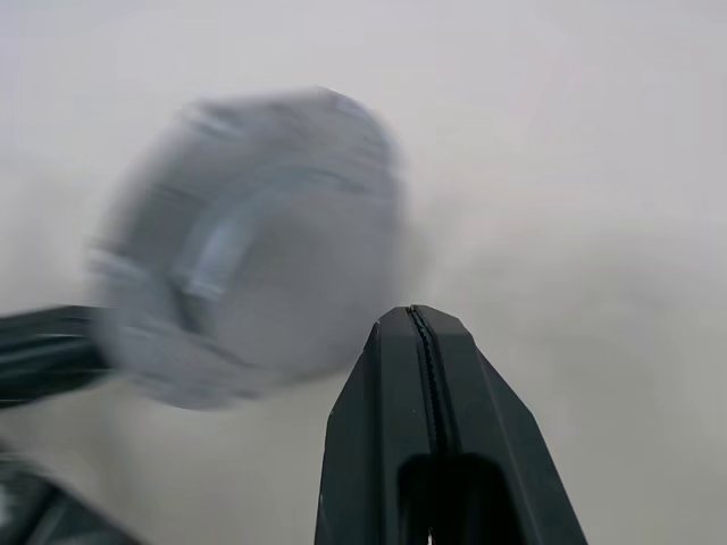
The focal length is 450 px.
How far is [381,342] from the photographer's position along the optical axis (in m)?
0.075

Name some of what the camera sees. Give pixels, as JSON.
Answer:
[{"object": "lid", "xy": [251, 251]}]

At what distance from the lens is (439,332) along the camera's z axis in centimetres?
7.7

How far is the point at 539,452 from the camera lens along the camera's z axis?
0.060m

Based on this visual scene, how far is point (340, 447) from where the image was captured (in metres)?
0.063

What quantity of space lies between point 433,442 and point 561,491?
0.057ft

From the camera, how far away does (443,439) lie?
0.198ft

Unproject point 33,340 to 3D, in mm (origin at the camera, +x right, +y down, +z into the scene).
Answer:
(-103, 22, 140)

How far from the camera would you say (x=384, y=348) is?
0.073 metres

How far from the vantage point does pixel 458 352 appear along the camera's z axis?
0.072m

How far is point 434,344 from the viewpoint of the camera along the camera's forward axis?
0.245 feet

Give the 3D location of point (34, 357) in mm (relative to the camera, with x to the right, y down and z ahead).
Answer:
(-103, 27, 140)

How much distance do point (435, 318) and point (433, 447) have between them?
0.028m
